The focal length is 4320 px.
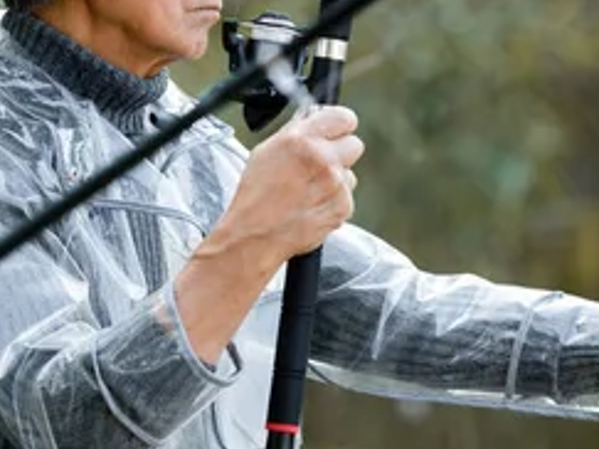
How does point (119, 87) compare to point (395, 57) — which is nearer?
point (119, 87)

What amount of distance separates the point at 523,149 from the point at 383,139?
50.7 inches

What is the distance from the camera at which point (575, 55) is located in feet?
59.1

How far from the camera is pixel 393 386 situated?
4.67m

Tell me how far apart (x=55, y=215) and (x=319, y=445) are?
10.9 meters

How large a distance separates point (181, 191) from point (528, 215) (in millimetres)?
15003

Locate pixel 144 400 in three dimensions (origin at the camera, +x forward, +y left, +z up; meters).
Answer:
(3.61, 0.13, -0.15)

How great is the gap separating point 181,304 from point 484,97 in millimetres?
13110

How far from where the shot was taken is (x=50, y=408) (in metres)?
3.66

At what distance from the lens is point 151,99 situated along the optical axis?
14.2 feet

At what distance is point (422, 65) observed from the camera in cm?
1638

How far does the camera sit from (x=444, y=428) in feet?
51.0

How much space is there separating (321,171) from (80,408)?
284 mm

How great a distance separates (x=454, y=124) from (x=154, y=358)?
1306 centimetres

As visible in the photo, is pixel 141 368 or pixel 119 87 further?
pixel 119 87

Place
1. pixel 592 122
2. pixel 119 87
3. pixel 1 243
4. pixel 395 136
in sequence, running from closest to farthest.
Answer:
pixel 1 243, pixel 119 87, pixel 395 136, pixel 592 122

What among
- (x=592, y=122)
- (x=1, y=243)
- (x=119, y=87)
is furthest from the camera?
(x=592, y=122)

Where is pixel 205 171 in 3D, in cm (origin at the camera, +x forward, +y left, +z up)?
(443, 10, 5)

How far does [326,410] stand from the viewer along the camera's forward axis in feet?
50.5

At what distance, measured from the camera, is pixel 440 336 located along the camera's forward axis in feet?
14.9

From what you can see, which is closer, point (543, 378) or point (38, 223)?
point (38, 223)

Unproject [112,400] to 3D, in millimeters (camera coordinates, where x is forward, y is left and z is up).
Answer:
(3609, 156, -147)

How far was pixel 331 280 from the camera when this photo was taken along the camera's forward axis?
15.1ft
